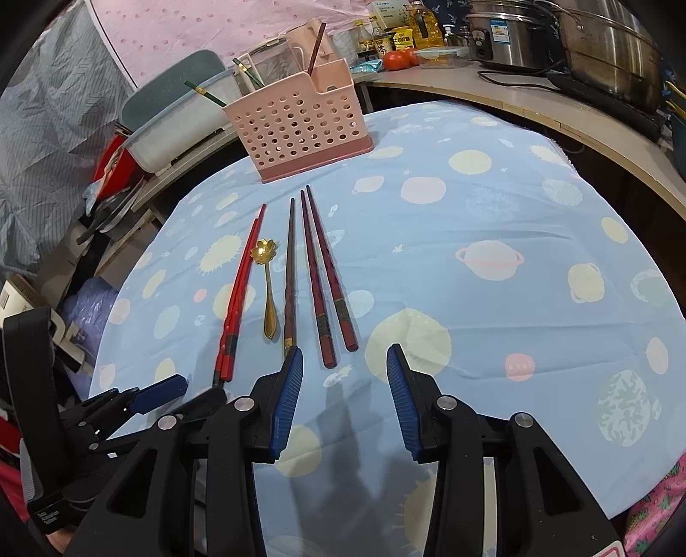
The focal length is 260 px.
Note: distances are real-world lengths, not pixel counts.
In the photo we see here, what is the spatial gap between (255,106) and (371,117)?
265 mm

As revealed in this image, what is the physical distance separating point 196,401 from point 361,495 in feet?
0.39

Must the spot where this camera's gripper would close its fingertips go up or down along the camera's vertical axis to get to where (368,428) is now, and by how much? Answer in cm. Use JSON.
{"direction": "down", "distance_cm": 4.1}

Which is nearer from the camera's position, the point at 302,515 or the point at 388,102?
the point at 302,515

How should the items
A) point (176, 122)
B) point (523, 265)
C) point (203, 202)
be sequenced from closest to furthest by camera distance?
point (523, 265) → point (203, 202) → point (176, 122)

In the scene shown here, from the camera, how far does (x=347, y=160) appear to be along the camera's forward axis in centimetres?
34.3

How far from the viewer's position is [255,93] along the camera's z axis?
0.27m

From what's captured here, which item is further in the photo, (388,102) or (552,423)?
(388,102)

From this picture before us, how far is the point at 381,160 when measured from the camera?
315 mm

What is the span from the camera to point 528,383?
0.382ft

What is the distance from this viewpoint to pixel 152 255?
0.39m

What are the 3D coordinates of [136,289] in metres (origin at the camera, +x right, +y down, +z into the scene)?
(-0.334, 0.002, 0.330)

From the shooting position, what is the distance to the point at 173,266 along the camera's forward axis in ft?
1.07

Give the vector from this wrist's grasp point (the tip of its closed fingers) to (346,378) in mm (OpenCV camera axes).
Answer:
(0, 19, 27)

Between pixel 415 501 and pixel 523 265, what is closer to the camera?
pixel 415 501

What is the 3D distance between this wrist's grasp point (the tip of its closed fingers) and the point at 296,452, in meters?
0.07

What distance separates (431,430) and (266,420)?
51 mm

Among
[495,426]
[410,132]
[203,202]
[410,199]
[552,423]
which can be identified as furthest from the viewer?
[203,202]

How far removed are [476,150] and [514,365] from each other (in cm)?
26.7

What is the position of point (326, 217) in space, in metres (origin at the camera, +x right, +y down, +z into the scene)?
(-0.020, -0.073, 0.267)

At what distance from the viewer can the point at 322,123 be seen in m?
0.32

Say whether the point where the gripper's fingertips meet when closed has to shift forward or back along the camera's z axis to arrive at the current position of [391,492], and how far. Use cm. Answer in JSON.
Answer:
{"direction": "back", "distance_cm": 2.3}

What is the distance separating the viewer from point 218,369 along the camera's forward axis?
0.18 m

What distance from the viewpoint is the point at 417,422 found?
7.2 centimetres

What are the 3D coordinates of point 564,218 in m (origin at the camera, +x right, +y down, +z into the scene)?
(0.197, -0.063, 0.173)

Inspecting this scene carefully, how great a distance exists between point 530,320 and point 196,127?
0.86 m

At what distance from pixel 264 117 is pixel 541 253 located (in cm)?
36.6
